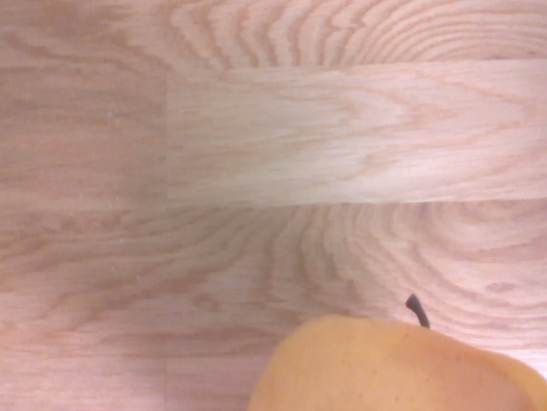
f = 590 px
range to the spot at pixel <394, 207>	209 mm
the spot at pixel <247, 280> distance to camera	206 mm
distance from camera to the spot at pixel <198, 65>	212 mm
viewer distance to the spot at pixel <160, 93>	211 mm
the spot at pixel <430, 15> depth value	215 mm
